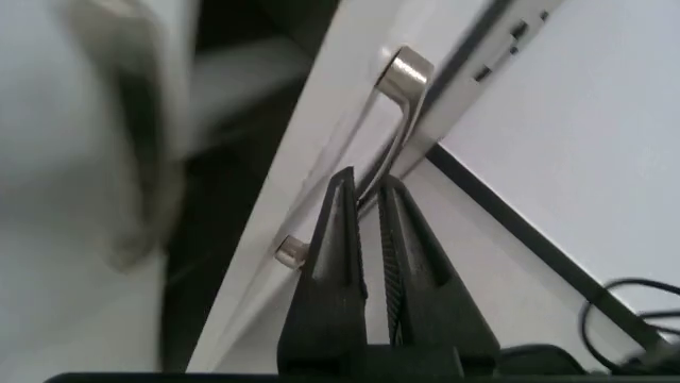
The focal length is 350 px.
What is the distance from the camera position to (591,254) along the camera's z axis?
0.81m
